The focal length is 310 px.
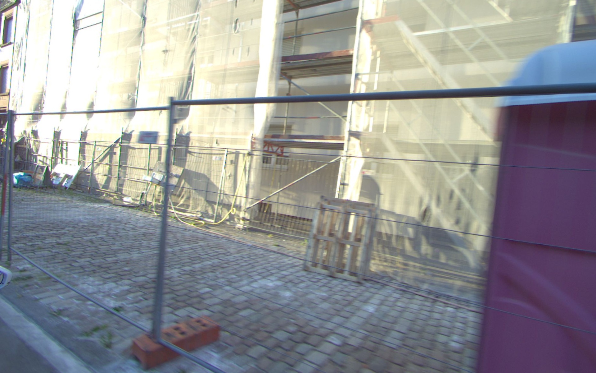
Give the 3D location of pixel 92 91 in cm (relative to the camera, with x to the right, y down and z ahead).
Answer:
(-917, -438, 1354)

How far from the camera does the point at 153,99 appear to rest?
1328cm

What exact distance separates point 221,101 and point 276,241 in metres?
5.37

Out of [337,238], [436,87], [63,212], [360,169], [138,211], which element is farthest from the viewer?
[138,211]

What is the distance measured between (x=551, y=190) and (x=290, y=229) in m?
7.75

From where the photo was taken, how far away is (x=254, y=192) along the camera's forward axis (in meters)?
8.22

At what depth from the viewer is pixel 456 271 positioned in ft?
19.9

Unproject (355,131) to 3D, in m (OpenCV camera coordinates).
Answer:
(1.06, -1.15, 5.77)

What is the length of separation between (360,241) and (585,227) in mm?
4075

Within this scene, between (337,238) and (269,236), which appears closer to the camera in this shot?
(337,238)

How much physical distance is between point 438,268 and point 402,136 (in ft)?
10.7

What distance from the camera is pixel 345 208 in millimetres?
5392

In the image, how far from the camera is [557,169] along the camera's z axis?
53.4 inches

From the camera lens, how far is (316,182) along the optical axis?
356 inches

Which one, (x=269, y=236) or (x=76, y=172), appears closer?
(x=269, y=236)

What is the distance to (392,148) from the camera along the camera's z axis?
539cm

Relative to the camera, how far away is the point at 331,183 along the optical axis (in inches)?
347

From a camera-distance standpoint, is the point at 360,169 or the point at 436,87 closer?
the point at 436,87

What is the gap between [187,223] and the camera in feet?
27.0

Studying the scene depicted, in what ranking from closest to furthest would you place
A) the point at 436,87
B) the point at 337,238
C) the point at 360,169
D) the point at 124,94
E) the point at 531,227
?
the point at 436,87 → the point at 531,227 → the point at 337,238 → the point at 360,169 → the point at 124,94

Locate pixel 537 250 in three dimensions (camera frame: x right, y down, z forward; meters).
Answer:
(1.07, 0.24, 1.37)

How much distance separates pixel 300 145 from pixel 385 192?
254 cm

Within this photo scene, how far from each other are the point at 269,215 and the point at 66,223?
210 inches
